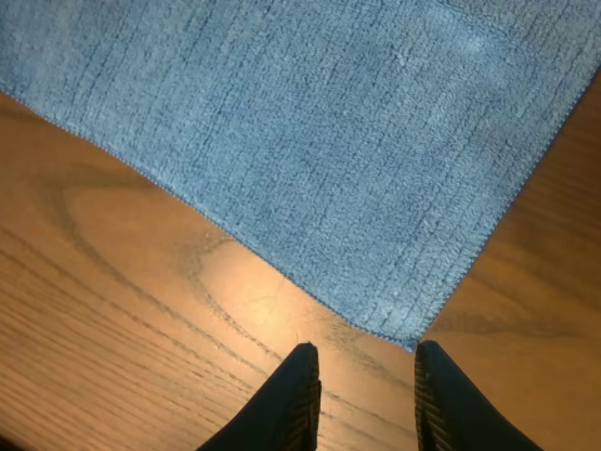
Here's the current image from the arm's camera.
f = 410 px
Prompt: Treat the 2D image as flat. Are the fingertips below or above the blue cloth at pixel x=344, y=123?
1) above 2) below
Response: 2

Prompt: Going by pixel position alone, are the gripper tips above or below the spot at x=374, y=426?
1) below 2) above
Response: 2

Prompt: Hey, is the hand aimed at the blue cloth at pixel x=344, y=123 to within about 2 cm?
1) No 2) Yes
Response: 1

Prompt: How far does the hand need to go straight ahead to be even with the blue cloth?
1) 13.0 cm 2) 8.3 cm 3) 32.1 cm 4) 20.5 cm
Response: 1

